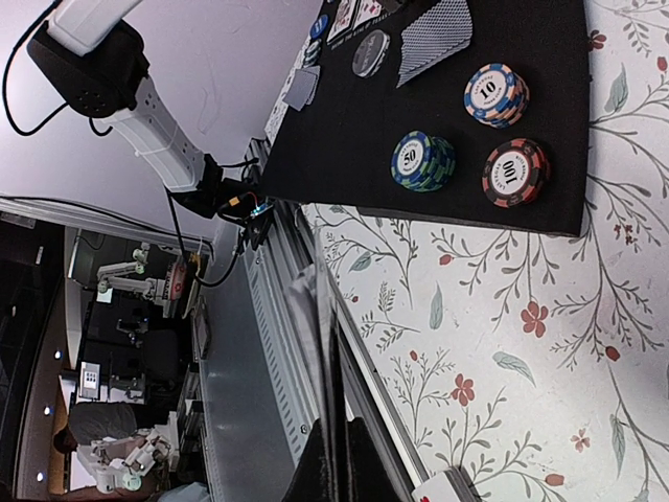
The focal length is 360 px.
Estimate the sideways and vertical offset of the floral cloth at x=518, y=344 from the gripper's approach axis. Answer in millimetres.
right: 98 millimetres, down: 33 millimetres
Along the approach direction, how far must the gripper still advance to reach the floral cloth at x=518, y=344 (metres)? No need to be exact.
0.07 metres
